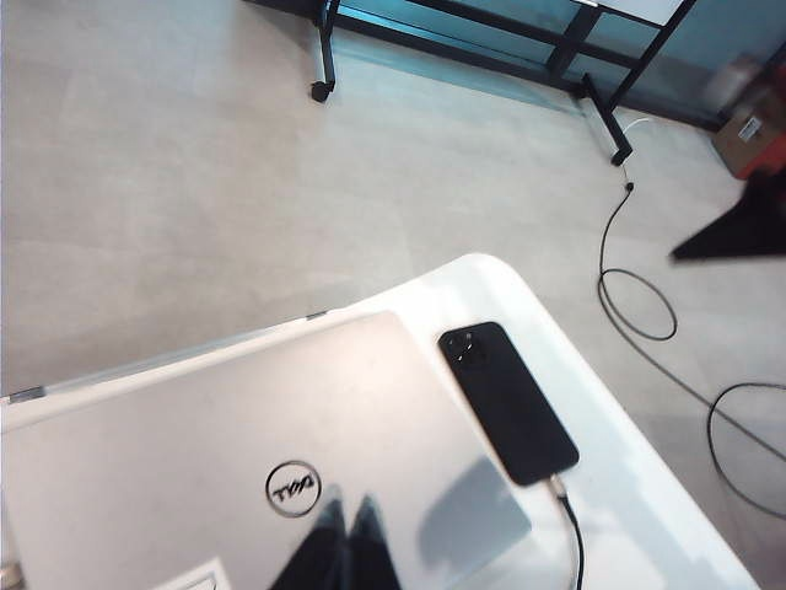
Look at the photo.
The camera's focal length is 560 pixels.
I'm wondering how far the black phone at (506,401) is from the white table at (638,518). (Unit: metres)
0.158 metres

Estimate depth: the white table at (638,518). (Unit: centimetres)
51.6 centimetres

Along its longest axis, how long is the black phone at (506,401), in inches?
6.4 inches

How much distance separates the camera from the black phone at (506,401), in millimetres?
530 millimetres

